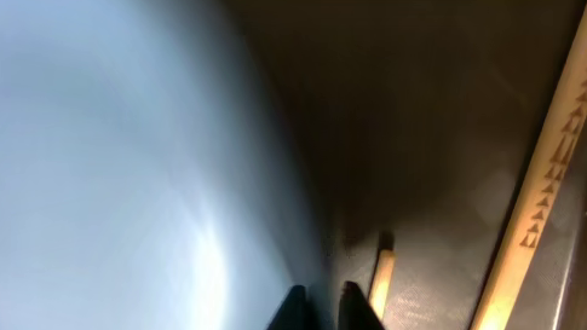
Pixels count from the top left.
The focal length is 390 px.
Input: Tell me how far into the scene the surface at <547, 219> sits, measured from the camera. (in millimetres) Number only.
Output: 97
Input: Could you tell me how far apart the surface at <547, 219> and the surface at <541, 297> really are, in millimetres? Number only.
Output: 22
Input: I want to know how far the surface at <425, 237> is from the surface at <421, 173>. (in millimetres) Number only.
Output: 18
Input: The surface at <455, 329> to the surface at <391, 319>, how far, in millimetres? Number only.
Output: 18
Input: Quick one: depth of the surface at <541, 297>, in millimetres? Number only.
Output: 101
